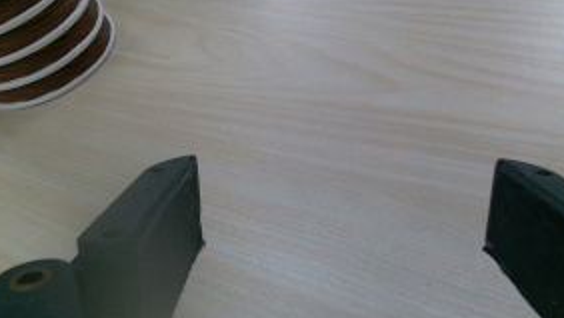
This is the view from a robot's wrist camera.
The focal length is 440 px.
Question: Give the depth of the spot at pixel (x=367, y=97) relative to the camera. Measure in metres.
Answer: 0.198 m

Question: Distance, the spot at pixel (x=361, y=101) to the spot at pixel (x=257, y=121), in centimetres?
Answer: 4.9 cm

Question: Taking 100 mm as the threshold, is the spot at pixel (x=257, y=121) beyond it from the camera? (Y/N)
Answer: Y

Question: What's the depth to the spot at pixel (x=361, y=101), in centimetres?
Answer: 19.8 cm

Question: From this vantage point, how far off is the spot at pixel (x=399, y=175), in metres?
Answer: 0.171 m

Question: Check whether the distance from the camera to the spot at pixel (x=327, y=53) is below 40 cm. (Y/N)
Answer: Y

